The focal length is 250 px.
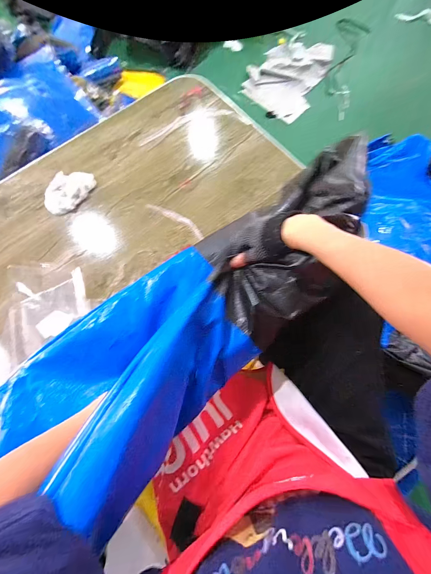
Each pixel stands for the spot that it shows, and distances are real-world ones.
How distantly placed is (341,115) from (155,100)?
963 mm

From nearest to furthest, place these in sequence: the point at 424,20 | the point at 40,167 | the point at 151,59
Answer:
the point at 40,167 → the point at 151,59 → the point at 424,20

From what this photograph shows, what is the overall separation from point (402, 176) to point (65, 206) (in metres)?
1.185

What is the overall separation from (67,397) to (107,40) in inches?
62.81

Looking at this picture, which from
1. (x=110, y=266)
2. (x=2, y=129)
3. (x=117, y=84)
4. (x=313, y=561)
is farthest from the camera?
(x=117, y=84)

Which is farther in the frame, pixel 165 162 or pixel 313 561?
pixel 165 162

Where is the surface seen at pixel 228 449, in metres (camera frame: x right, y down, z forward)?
(0.022, 0.275, 0.425)

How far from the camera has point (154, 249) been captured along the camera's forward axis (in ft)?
1.613

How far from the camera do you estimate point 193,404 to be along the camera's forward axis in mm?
367

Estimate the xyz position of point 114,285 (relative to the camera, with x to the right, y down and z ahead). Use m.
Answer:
(-0.189, -0.003, 0.471)

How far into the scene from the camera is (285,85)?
1.221 m

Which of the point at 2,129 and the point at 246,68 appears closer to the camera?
the point at 2,129

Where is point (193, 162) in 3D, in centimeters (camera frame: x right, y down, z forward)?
(-4.7, -26.7, 53.9)

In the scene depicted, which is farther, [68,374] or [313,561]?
[68,374]

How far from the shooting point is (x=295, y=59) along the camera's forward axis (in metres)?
1.236

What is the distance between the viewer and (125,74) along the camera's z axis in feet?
3.490

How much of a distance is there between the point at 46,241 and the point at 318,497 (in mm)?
567

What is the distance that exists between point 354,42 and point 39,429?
199.3 centimetres

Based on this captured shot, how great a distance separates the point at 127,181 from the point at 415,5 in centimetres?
210.2

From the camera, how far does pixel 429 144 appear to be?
92.0cm

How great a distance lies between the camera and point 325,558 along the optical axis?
0.187m

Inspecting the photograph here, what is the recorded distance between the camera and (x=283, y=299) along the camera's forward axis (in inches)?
15.63

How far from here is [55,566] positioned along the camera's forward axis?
0.650 ft
